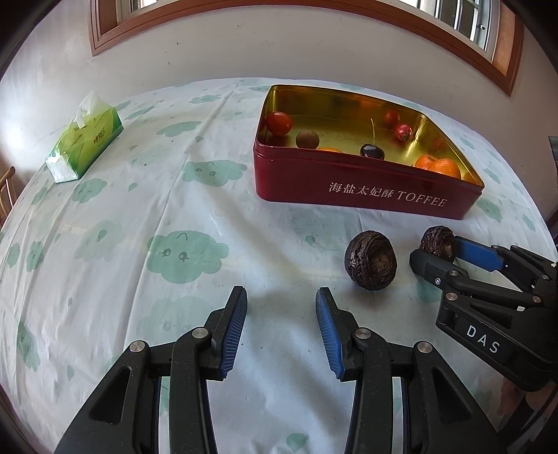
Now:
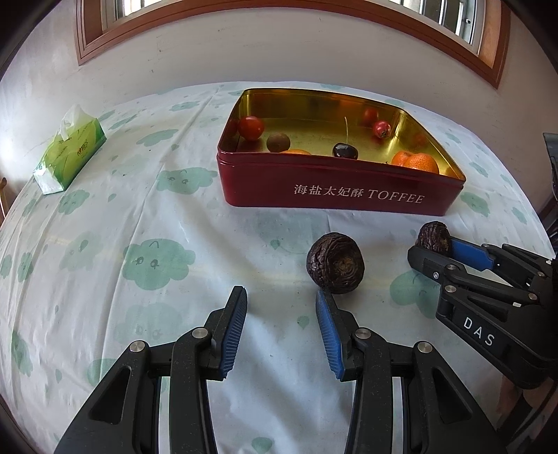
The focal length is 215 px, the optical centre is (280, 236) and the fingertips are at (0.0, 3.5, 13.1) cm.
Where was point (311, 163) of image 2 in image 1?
[345, 162]
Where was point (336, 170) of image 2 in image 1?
[369, 170]
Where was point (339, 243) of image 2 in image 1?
[377, 240]
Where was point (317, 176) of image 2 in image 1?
[350, 174]
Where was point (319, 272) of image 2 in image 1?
[359, 268]
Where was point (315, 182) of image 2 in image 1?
[348, 181]
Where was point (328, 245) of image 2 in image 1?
[368, 242]
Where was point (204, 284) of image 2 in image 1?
[239, 278]
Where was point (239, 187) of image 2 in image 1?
[274, 181]
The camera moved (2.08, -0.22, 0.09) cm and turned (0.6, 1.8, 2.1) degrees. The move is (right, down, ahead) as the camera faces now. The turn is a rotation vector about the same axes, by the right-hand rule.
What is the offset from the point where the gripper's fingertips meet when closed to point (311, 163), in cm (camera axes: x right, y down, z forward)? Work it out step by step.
Match in image 1: (345, 162)
Lens distortion: too large to triangulate
Estimated depth: about 14.3 cm
Right of the camera: about 2.1 cm
Down from the camera: about -5.1 cm
From the fingertips = (right, down, depth) - fingertips = (2.1, -5.1, 14.3) - (0.0, 3.5, 13.1) = (2.1, -8.6, 1.2) cm
Is that point where the fingertips would close? no
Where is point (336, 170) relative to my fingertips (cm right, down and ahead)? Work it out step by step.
Match in image 1: (369, 170)
Lens distortion: too large to triangulate
Estimated depth: about 14.7 cm
Right of the camera: about 4.0 cm
Down from the camera: about -4.7 cm
From the fingertips = (right, down, depth) - fingertips = (4.0, -4.7, 14.7) - (0.0, 3.5, 13.1) = (4.0, -8.2, 1.6) cm
Is that point where the fingertips would close? no
